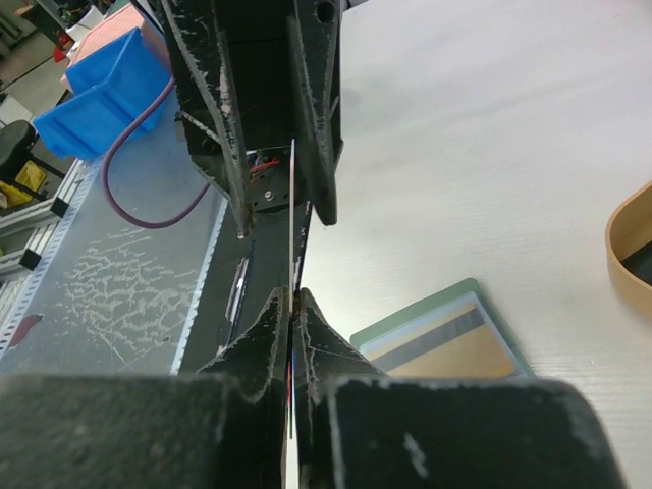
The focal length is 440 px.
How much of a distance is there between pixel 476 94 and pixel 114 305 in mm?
465

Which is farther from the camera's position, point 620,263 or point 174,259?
point 174,259

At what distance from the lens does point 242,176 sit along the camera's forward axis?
0.507 ft

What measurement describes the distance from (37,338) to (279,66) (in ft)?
1.805

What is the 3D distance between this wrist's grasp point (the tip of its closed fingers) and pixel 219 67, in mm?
88

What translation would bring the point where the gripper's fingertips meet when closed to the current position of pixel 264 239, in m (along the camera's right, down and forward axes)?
(-0.053, -0.022, 0.309)

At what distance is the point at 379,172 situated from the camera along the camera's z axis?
1.444 ft

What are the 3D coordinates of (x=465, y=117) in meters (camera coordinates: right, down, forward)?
(0.131, -0.121, 0.428)

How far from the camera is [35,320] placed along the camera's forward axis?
585mm

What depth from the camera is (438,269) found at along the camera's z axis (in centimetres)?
35.0

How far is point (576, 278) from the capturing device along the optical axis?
0.300m

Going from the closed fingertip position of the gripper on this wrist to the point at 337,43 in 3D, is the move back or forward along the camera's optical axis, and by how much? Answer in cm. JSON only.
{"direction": "forward", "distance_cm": 3.6}

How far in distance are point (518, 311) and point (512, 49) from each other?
0.934ft

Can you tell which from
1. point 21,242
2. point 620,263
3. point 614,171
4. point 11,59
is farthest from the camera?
point 11,59

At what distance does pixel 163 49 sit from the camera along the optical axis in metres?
0.770

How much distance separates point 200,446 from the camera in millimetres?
30

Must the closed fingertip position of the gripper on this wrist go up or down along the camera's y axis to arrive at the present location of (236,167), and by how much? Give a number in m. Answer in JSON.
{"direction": "up", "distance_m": 0.044}

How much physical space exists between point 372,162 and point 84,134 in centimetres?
58.3

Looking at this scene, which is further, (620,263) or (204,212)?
(204,212)

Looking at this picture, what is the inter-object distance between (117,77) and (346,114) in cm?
41.1

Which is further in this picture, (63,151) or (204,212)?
(63,151)

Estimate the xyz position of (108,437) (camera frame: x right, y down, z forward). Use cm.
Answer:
(-1.5, 1.4, 3.0)

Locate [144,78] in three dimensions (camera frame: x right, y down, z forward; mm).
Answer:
(-309, -281, 724)

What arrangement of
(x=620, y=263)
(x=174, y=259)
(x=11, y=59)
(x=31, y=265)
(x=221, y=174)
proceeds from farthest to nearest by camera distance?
(x=11, y=59), (x=31, y=265), (x=174, y=259), (x=620, y=263), (x=221, y=174)

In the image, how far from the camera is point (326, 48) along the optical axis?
167 mm

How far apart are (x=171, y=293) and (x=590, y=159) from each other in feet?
1.348

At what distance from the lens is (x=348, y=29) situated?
2.062ft
